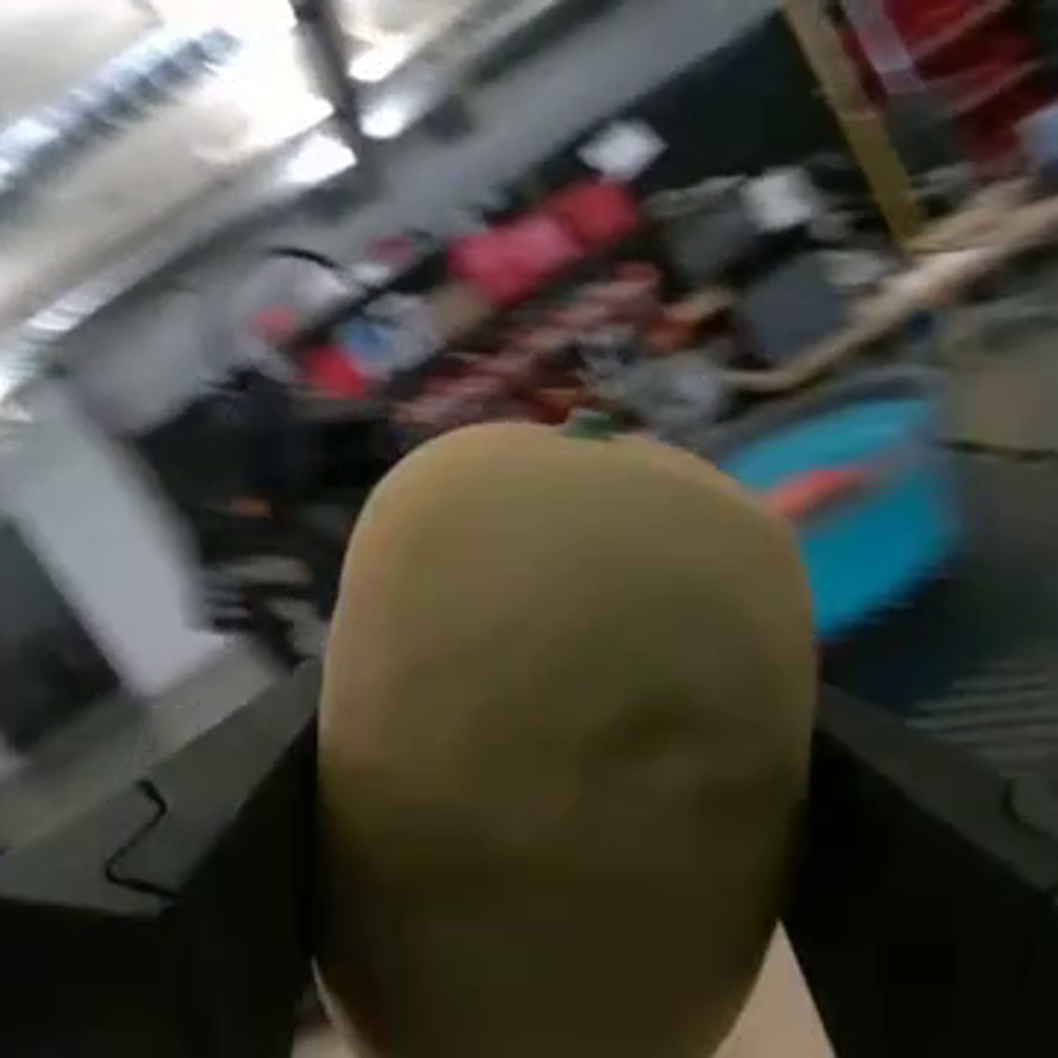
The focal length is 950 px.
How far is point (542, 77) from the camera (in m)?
4.169
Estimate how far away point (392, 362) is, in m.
2.258
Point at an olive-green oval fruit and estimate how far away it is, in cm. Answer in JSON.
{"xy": [568, 718], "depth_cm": 8.2}
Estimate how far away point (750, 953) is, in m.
0.086
